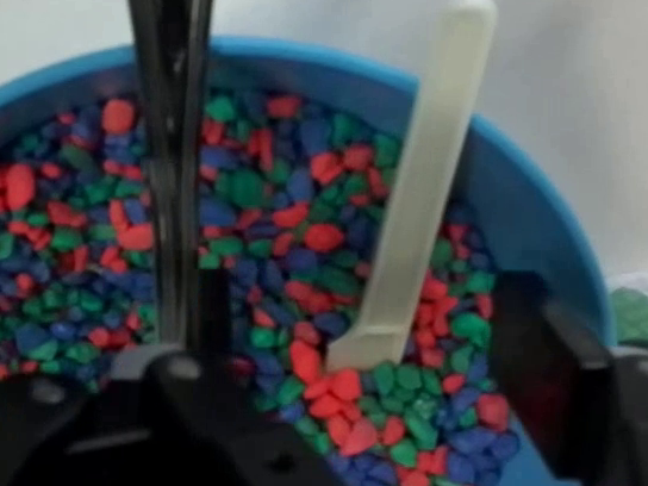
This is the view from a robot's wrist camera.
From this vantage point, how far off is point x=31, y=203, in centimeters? Looks like 17.6 cm.
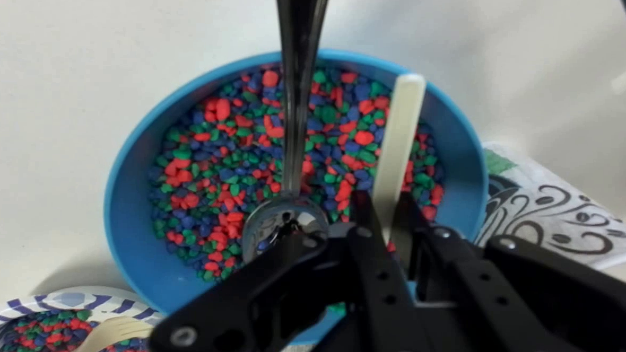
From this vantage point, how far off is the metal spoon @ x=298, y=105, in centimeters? Looks like 14.0 cm.
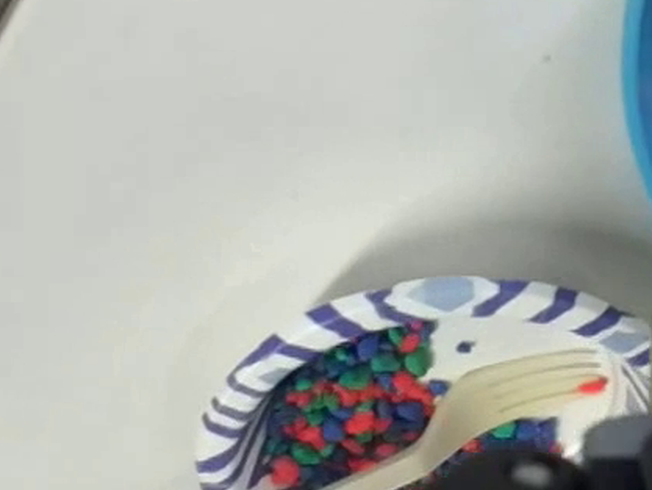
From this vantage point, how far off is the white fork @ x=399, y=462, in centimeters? Looks like 34.2 cm.
